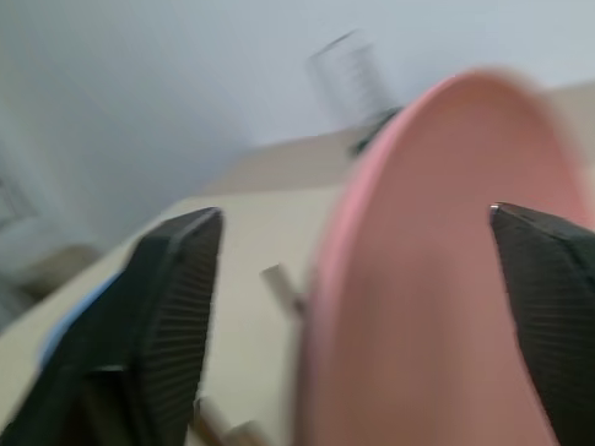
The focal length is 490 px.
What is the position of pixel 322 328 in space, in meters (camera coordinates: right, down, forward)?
(0.005, 0.020, 0.095)

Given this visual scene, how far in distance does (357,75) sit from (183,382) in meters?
0.700

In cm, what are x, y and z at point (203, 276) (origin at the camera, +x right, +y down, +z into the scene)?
(-1.7, 0.9, 8.6)

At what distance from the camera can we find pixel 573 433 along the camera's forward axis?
7.2 centimetres

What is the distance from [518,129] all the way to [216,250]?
118 mm

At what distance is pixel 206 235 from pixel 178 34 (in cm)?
90.8

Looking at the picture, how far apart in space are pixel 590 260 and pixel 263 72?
2.705 ft

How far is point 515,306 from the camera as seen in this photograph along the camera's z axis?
0.301 feet

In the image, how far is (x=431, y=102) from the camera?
0.114m

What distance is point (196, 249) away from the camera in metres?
0.083

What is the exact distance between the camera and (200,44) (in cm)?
88.4

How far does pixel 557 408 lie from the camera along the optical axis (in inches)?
2.98

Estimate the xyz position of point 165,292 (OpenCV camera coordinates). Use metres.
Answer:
(-0.018, 0.010, 0.069)

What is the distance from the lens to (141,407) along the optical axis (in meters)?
0.063

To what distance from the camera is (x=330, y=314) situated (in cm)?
9.6

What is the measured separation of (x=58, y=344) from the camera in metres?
0.063

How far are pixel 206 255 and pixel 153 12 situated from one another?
94.0 cm
